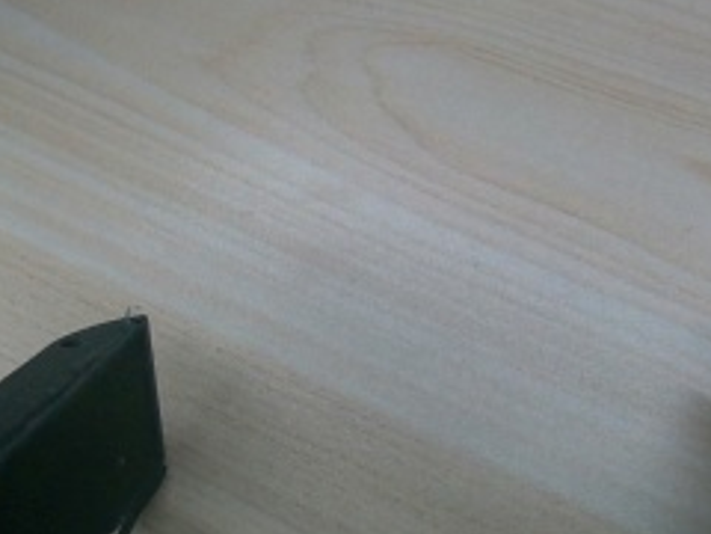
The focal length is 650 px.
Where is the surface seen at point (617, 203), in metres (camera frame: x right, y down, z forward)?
(0.049, -0.012, 0.118)

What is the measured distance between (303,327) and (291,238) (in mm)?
18

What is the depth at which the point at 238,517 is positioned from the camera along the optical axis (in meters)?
0.095

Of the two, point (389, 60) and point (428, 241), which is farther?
point (389, 60)

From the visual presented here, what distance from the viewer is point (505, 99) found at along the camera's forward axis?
13.3cm

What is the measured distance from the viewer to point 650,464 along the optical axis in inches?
3.71

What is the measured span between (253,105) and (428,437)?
7.7 centimetres

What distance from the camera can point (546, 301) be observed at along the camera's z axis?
0.110 meters

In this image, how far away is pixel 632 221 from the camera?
11.6 cm

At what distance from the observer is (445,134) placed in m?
0.129

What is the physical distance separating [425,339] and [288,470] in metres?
0.030

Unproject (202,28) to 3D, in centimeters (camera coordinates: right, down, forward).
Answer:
(-3.4, -5.3, 14.9)

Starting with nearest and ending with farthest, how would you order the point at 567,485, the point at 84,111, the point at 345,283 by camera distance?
the point at 567,485 < the point at 345,283 < the point at 84,111

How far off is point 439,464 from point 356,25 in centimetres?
9.8

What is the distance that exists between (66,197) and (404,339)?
0.071 meters

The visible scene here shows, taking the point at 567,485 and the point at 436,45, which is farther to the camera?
the point at 436,45

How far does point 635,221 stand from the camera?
0.381 feet

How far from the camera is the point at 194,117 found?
0.445ft

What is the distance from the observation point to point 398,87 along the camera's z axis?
136 millimetres

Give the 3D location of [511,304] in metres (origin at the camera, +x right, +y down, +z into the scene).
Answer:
(0.027, 0.006, 0.110)

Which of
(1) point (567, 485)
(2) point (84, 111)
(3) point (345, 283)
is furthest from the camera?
(2) point (84, 111)

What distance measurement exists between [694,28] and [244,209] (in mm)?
106

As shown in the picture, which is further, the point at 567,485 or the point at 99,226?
the point at 99,226
